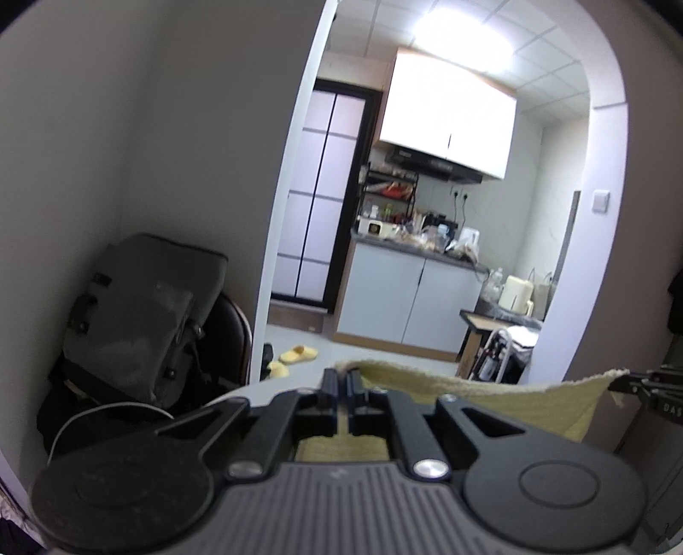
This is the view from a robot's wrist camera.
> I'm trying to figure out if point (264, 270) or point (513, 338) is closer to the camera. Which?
point (264, 270)
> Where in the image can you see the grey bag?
(144, 311)
